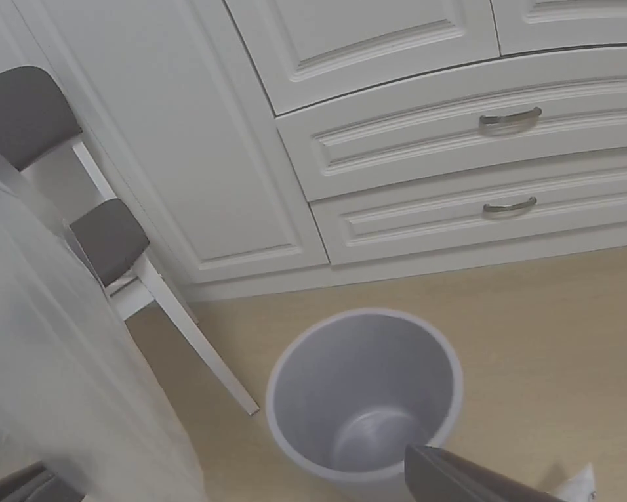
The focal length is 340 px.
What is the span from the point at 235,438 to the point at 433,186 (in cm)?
62.3

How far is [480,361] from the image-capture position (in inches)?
23.58

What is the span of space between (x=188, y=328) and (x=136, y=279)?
0.119 metres

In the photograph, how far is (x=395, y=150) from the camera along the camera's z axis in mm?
616

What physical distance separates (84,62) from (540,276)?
1.055m

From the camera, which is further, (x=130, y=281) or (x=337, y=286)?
(x=337, y=286)

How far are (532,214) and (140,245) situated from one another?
0.725 meters

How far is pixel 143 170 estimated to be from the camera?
70.2 centimetres

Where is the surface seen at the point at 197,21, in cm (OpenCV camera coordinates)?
(-17.9, -39.7, 50.4)

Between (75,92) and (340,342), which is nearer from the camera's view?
(340,342)

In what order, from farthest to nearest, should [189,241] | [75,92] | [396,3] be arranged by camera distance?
[189,241]
[75,92]
[396,3]

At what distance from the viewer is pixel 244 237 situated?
80.0 centimetres

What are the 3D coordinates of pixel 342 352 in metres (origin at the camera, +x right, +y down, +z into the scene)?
(0.045, 0.146, 0.486)

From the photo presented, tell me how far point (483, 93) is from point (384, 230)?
32.9cm

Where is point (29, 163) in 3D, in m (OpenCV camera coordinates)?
(-0.574, -0.201, 0.544)

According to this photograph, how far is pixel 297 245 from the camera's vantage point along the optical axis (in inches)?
31.34

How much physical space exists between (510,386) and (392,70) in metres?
0.560

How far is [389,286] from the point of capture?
2.698ft

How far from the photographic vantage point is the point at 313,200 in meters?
0.706

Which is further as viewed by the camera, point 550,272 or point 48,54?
point 550,272

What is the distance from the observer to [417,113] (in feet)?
1.858

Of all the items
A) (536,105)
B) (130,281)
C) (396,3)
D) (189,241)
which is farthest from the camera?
(189,241)

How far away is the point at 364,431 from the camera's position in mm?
544
